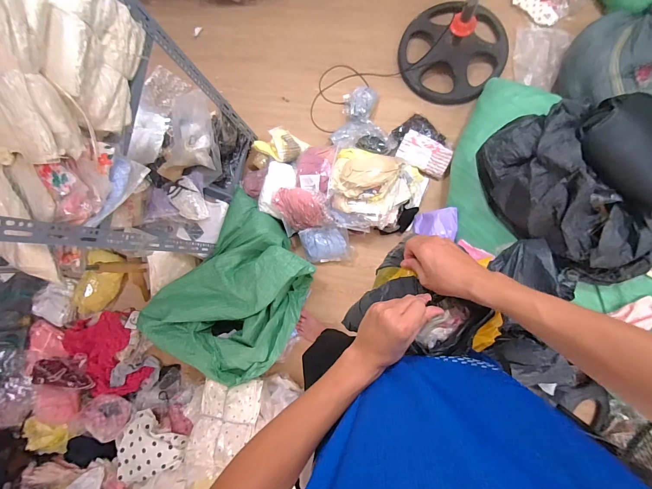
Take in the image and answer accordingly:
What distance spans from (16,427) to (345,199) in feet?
5.786

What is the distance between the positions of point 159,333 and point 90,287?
49.6 centimetres

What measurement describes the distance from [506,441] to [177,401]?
57.71 inches

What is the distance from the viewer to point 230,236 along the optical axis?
1.326m

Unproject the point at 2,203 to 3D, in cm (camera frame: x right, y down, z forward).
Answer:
(-67.7, -8.6, 65.5)

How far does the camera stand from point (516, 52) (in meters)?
1.376

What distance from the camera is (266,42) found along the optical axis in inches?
61.08

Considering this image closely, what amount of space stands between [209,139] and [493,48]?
4.134 feet

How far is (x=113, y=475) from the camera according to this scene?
50.02 inches

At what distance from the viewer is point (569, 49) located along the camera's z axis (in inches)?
51.54

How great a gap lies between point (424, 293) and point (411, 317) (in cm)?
8.7

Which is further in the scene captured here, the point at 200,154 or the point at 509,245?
the point at 200,154

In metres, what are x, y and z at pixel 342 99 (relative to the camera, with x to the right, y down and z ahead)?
(0.078, -0.680, 1.463)

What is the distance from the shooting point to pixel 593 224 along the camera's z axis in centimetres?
96.0

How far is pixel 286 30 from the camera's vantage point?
1544 millimetres

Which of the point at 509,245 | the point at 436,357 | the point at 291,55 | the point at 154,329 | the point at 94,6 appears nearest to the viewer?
the point at 436,357

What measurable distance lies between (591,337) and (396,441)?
0.771 feet

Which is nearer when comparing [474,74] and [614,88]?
[614,88]

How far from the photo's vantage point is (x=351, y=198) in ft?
4.022

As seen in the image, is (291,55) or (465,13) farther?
(291,55)

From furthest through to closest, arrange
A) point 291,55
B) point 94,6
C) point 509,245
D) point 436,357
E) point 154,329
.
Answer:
point 291,55 → point 154,329 → point 509,245 → point 94,6 → point 436,357

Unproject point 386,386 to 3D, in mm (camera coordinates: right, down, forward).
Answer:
(76, 178, 392)

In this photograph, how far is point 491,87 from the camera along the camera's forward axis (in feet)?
4.261
